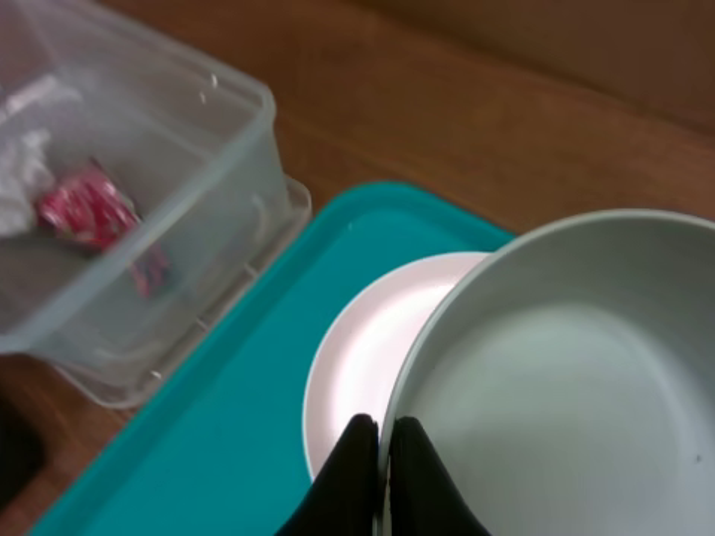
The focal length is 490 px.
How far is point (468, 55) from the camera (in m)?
0.44
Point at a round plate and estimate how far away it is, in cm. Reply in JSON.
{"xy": [376, 328], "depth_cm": 29.1}
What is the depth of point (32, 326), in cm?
20.2
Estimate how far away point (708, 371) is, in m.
0.14
